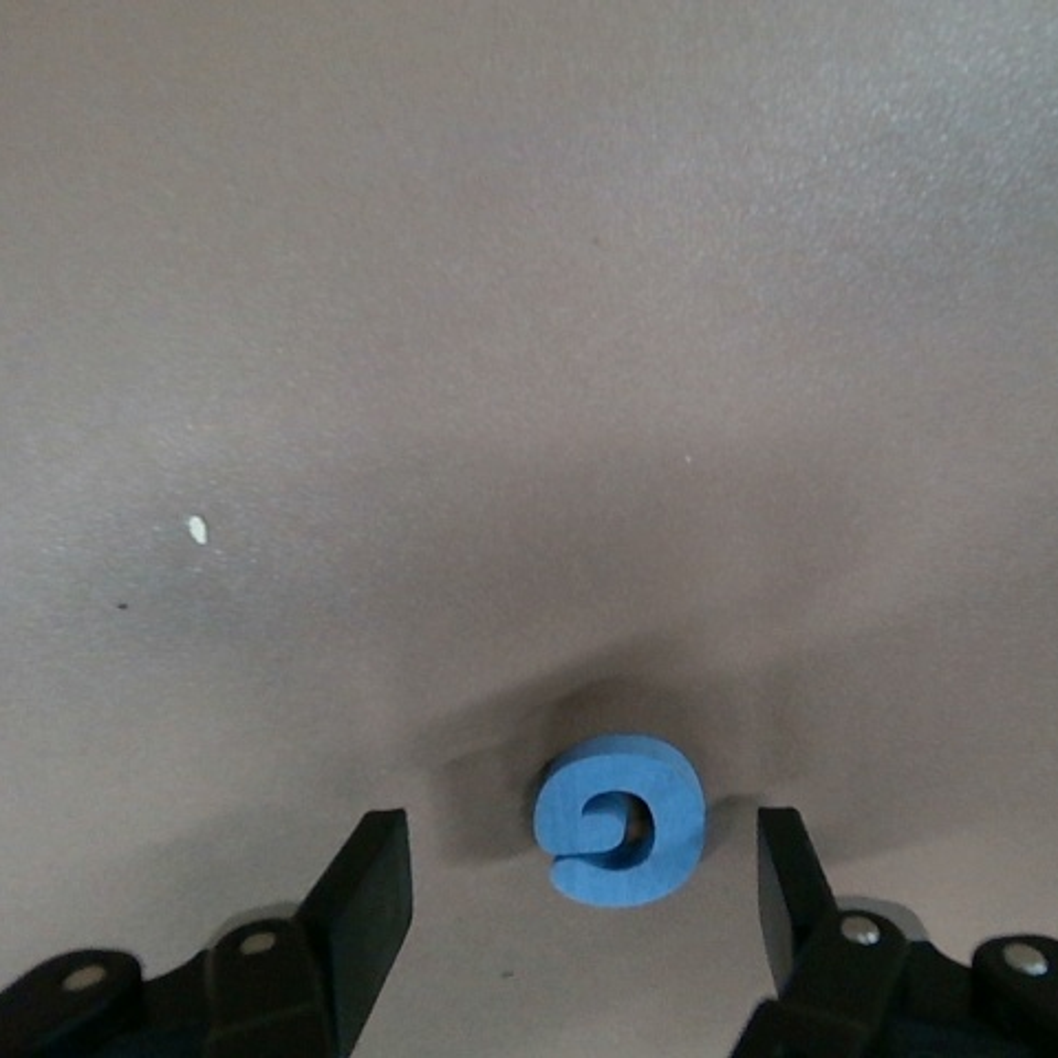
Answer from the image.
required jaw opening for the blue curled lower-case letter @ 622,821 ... 1.2 in
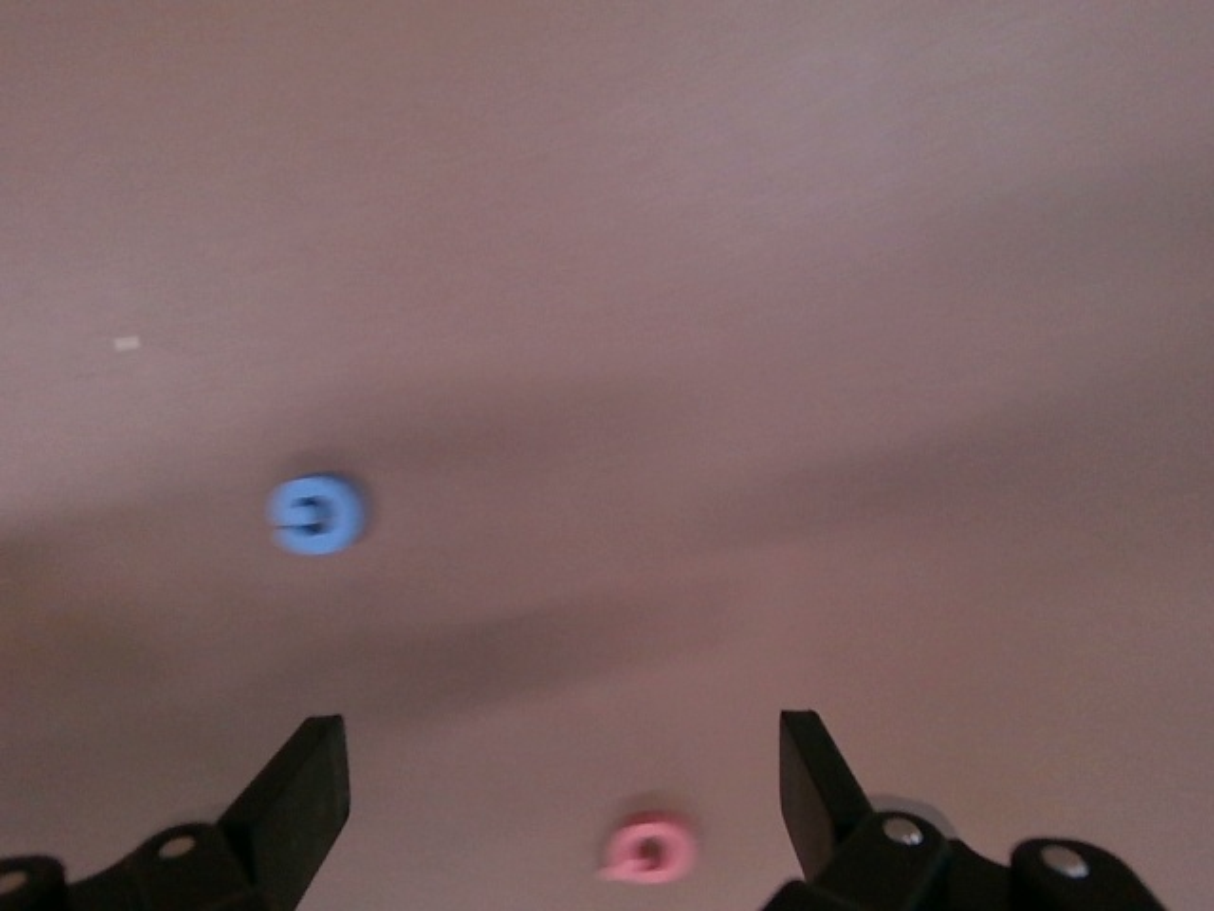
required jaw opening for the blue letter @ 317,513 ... 1.5 in
